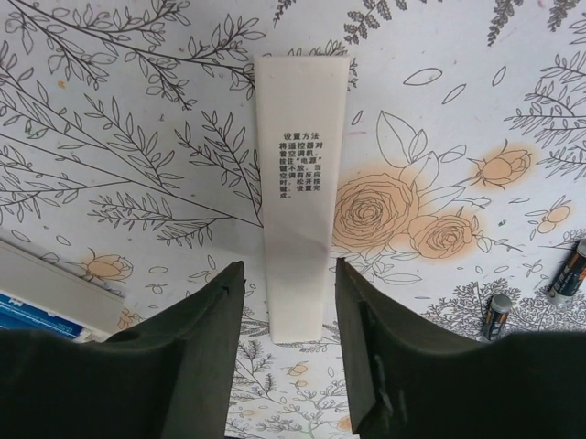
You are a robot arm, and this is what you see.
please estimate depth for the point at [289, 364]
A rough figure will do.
0.22 meters
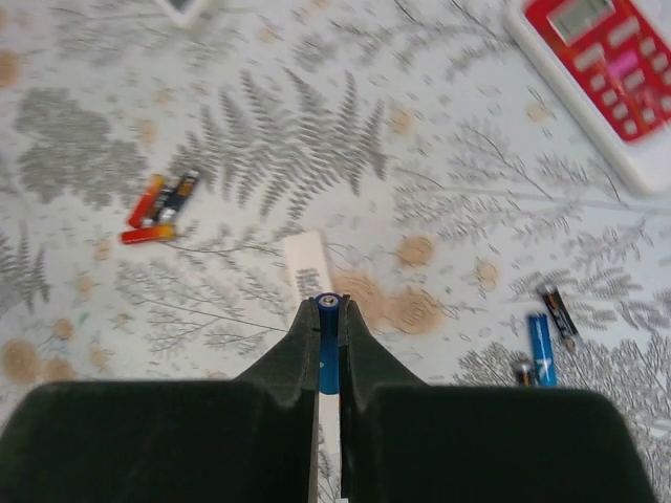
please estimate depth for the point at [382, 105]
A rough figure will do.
0.26 meters
